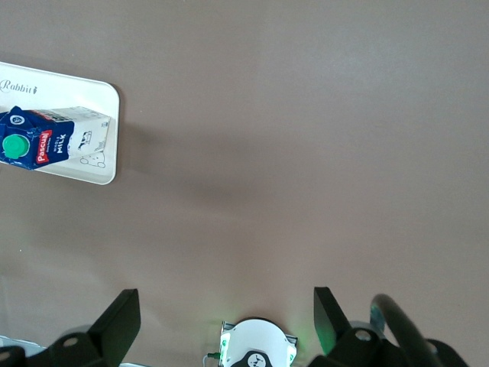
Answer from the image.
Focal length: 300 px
Align with the milk at (x=37, y=141): left or right?
A) left B) right
A) left
Robot, how far forward along the approach axis is the milk at (x=37, y=141) from your fingertips?
A) 0.643 meters B) 1.350 meters C) 0.306 meters
C) 0.306 meters
In image space from the wrist cam, does the gripper go up or down toward the milk at (x=37, y=141)?
A) down B) up
B) up
